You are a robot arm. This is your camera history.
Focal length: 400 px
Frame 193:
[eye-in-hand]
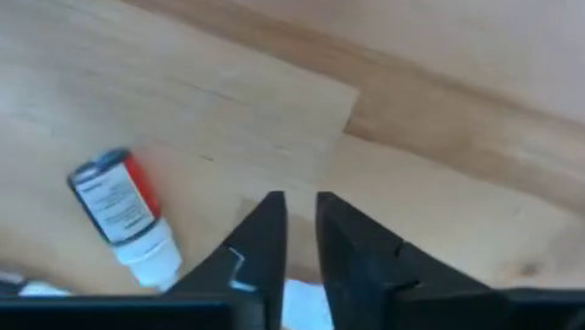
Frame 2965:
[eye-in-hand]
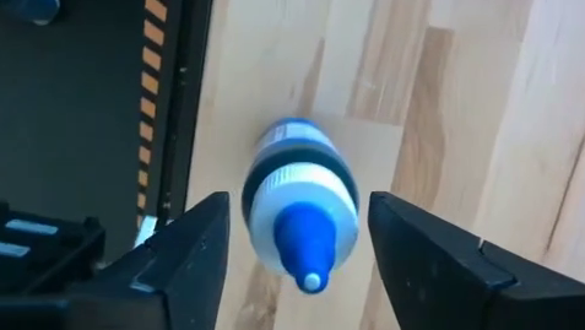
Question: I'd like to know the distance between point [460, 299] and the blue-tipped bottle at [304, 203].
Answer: The actual distance between point [460, 299] and the blue-tipped bottle at [304, 203] is close to 3.9 centimetres.

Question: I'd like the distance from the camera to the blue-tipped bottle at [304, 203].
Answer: The distance between the lens and the blue-tipped bottle at [304, 203] is 9.7 centimetres.

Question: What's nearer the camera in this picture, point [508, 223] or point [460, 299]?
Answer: Comparing point [508, 223] and point [460, 299], the smaller distance from the camera belongs to point [460, 299].

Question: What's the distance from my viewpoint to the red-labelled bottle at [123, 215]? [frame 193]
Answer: The camera's distance to the red-labelled bottle at [123, 215] comes out to 10.9 centimetres.

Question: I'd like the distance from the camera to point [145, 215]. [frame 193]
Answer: Point [145, 215] appears at a camera distance of 11.2 centimetres.

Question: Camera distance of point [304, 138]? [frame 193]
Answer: Point [304, 138] lies at roughly 11.7 centimetres from the camera.

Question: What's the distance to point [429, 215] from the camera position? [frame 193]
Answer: Point [429, 215] sits 12.6 centimetres from the camera.

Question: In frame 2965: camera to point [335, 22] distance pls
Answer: The distance from the camera to point [335, 22] is 17.5 centimetres.

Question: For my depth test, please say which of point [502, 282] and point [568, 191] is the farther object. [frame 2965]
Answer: For point [502, 282] versus point [568, 191], the deeper object is point [568, 191].

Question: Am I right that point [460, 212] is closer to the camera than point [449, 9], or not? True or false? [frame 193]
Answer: False

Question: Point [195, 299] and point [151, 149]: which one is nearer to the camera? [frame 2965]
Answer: Comparing point [195, 299] and point [151, 149], the smaller distance from the camera belongs to point [195, 299].

